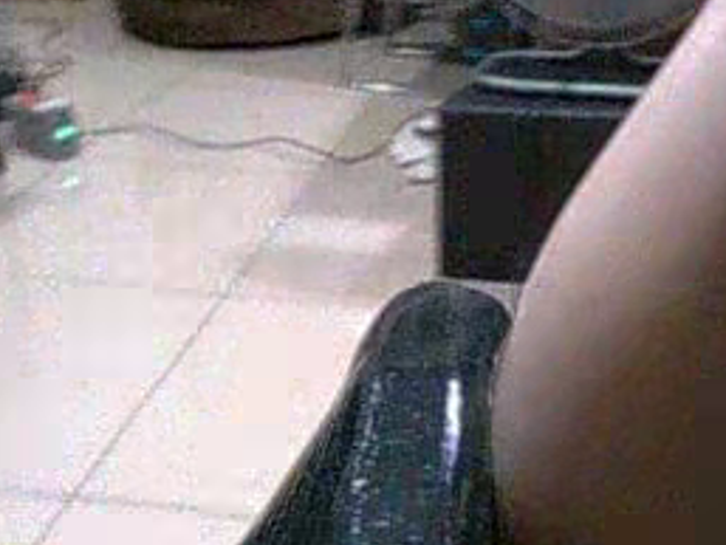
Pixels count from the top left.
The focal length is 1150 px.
What's the camera depth reading for pixel (569, 467)? In centimeters, please. Round it.
Roughly 6 centimetres
What is the distance between the camera and pixel (648, 238)? In centimeters, please. Round it.
Roughly 6 centimetres
Can you tell how far pixel (614, 241) is from the camera? In centimeters, please. Round it.
Roughly 6 centimetres
